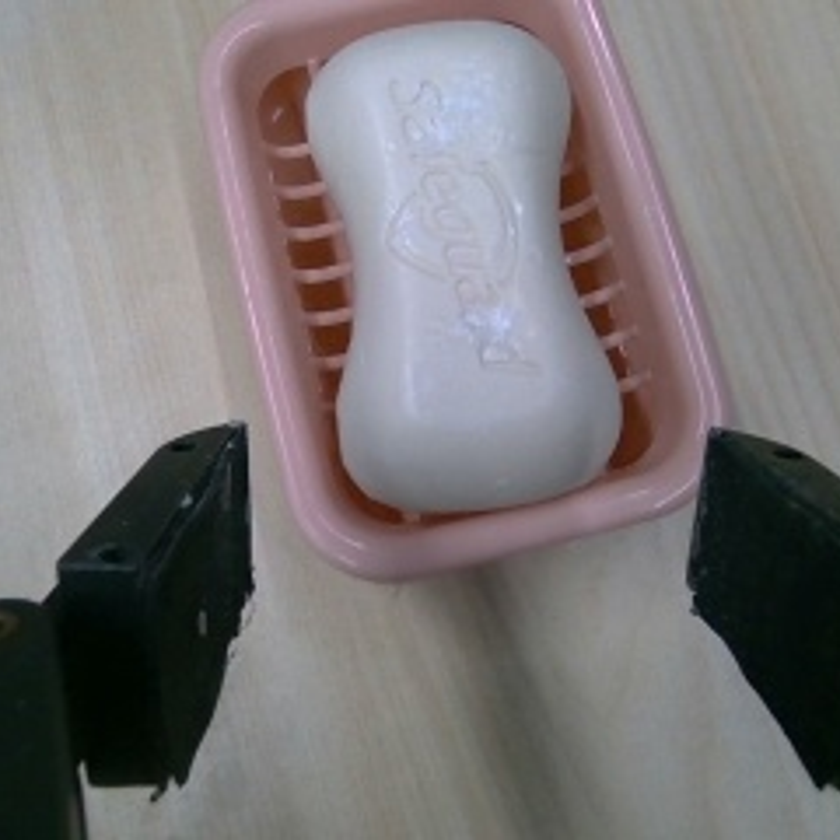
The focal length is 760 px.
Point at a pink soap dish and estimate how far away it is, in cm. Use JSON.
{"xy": [281, 36], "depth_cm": 16.1}
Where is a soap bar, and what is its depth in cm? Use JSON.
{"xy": [477, 397], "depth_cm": 12.8}
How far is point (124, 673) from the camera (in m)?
0.069
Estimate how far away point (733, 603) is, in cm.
9.0
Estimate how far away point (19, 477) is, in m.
0.177
